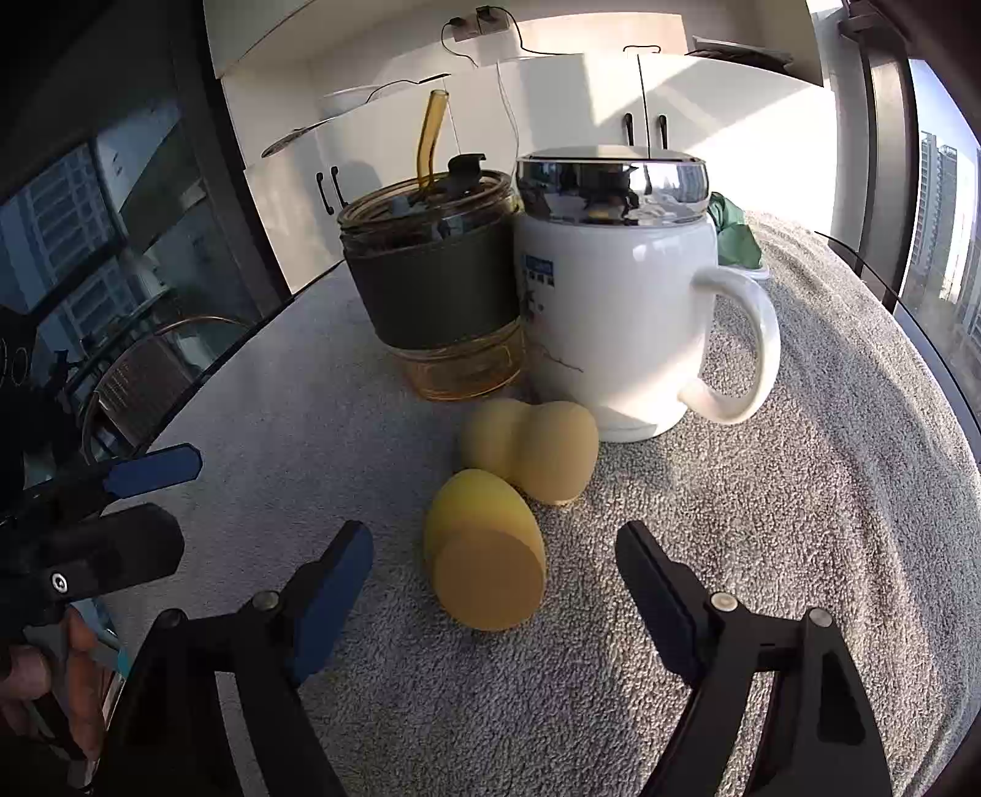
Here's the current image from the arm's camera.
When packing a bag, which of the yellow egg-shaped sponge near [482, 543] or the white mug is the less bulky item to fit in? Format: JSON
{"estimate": "the yellow egg-shaped sponge"}
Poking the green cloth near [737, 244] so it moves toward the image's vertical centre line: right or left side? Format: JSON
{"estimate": "right"}
